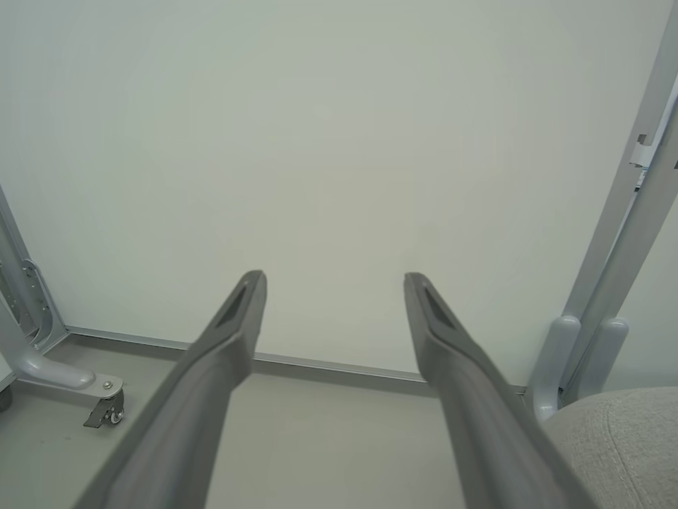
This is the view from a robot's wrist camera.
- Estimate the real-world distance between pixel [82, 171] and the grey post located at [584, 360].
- roughly 81.0 centimeters
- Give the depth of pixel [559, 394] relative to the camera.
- roughly 55.4 centimeters
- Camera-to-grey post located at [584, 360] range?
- roughly 53.0 centimeters
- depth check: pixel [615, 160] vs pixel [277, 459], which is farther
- pixel [277, 459]
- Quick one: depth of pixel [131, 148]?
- roughly 47.7 centimeters
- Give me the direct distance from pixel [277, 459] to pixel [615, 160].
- roughly 61.5 centimeters
